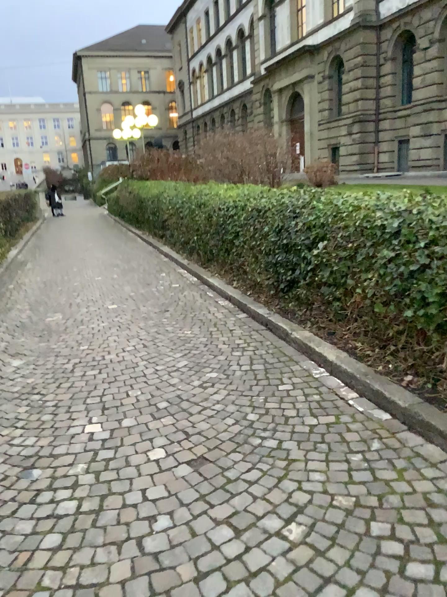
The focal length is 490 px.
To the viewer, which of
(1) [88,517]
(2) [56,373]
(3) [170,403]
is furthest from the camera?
(2) [56,373]

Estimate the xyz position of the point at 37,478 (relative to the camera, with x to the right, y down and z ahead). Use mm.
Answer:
(-937, 940, 2490)

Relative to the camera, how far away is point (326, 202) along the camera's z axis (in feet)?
15.1

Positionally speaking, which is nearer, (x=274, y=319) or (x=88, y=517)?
(x=88, y=517)

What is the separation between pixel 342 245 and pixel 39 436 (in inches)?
104

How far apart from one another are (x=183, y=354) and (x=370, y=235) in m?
1.76

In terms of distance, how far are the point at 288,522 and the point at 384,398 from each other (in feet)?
4.15

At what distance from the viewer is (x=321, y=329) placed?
4.27 meters

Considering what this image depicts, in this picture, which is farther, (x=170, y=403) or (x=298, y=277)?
(x=298, y=277)

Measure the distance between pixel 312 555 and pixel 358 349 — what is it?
2064mm

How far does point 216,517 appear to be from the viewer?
2.09 meters

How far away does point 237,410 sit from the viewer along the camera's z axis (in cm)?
307

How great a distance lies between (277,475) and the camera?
2354 mm

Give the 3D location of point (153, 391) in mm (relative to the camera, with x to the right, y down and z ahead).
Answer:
(-478, 692, 3416)

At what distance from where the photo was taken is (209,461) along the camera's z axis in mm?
2520

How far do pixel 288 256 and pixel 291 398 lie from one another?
6.64 ft

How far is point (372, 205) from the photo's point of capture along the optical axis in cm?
389

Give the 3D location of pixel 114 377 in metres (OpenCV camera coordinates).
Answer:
(-0.82, 0.65, 3.71)

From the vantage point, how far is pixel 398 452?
2.48m

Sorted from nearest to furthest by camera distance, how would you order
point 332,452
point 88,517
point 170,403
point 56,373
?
point 88,517 → point 332,452 → point 170,403 → point 56,373

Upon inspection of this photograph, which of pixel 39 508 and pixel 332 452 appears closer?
pixel 39 508

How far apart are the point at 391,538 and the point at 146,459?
1.25m

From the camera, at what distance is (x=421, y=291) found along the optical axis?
315cm
